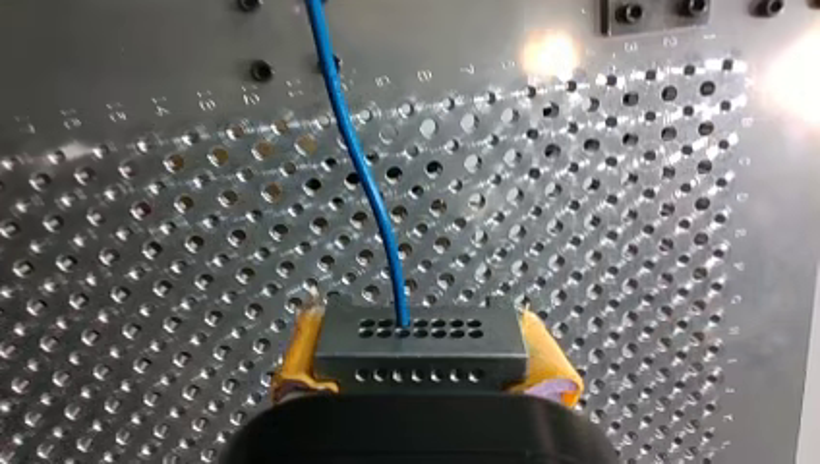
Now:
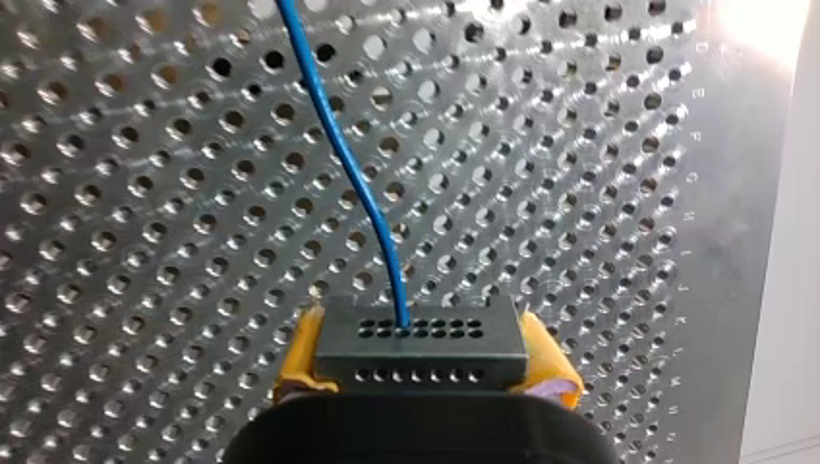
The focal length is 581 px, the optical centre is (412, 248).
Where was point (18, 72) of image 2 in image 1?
[214, 224]
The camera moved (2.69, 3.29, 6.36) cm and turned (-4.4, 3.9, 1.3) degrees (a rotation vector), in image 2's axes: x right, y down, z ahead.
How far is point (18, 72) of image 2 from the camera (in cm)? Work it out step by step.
Match in image 1: (214, 224)
Lens distortion: small
With the camera's turn undone = (214, 224) rotated by (4.4, -3.9, -1.3) degrees = (166, 183)
Disparity in x = 166 - 18 = 148 px
Pixels from centre = 166 - 412 = -246 px
Depth = (focal length × move right - pixels from centre × move ahead) / disparity = (581 × 2.69 - (-246) × 6.36) / 148 = (1562.89 - (-1564.56)) / 148 = 3127.45 / 148 = 21.1 cm
